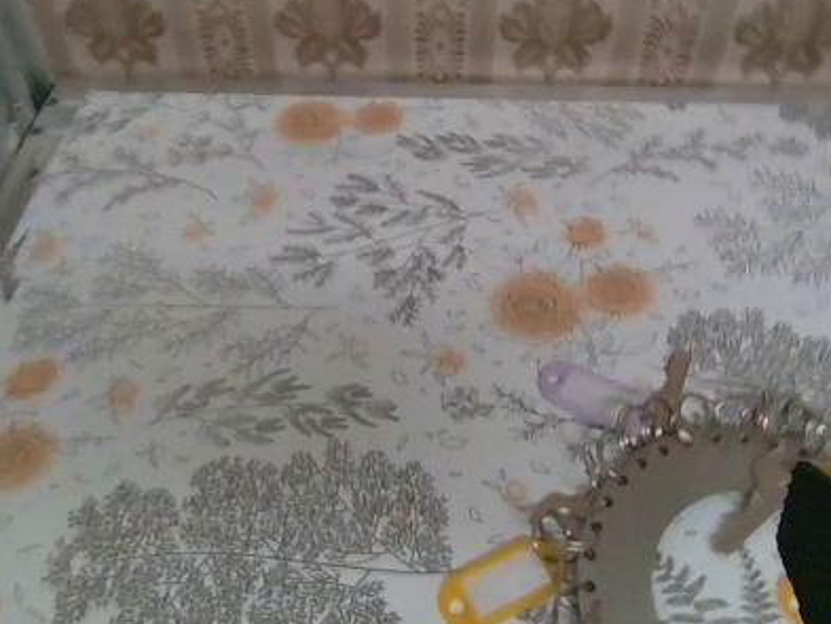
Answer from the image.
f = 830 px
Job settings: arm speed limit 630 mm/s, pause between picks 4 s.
Question: Taking depth into account, what's the distance between the pale purple tag at (593, 392) and the yellow tag at (500, 582), in cm? Roughly is fine.
Answer: 9

Question: What's the end-to-end length of the yellow tag at (500, 582), in cm? Roughly is fine.
Answer: 5

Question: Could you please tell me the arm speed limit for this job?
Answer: The arm speed limit is 630 mm/s.

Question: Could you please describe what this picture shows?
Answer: A pale surface printed with grey plants and orange flowers, with a brown patterned strip along the top and, at the lower right, a grey-brown curved piece with holes along its edge, metal rings and coloured tags.

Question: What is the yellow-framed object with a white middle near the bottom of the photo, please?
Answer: It looks like a plastic key tag with a white label.

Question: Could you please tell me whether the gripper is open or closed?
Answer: I can't tell for sure, as the gripper's jaws aren't clearly visible in this photo.

Question: Checking: how far is the pale purple tag at (593, 392) from my camera right now, in cm? Roughly is fine.
Answer: 35

